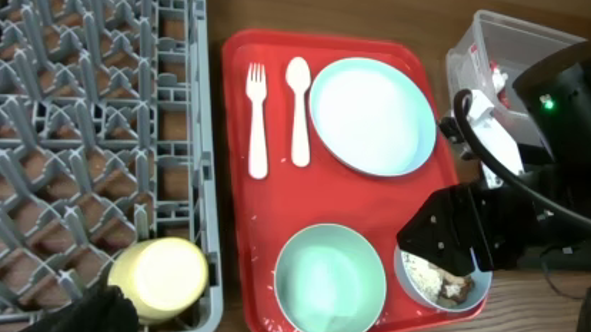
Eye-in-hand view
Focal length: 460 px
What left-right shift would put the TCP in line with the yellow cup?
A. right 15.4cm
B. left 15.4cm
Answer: B. left 15.4cm
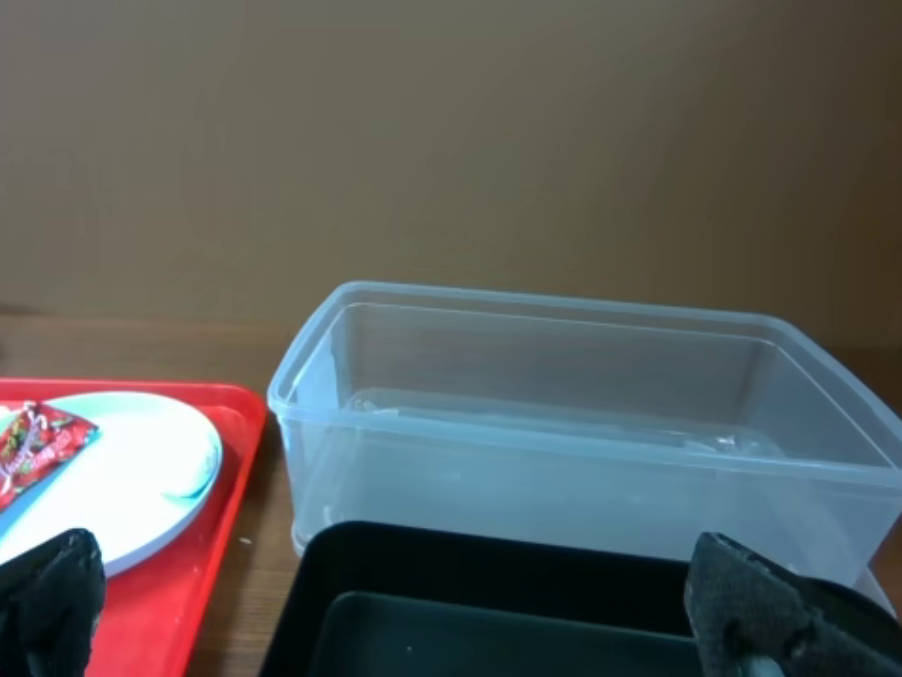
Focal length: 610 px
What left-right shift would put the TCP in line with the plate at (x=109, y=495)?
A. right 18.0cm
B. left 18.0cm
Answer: B. left 18.0cm
